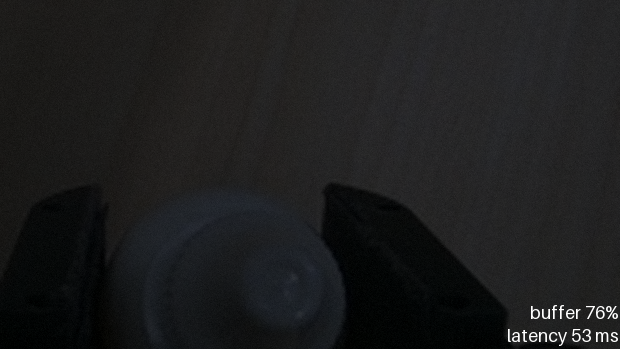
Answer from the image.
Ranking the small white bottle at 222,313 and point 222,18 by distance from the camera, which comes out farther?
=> point 222,18
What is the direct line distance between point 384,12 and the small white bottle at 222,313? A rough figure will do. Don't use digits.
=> one hundred millimetres
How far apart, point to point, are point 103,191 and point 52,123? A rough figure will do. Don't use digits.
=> seventeen millimetres
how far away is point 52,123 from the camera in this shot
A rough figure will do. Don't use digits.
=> one hundred thirty-nine millimetres
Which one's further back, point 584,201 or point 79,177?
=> point 584,201
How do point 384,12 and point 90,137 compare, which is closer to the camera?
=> point 90,137
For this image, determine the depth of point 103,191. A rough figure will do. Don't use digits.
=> one hundred thirty-eight millimetres
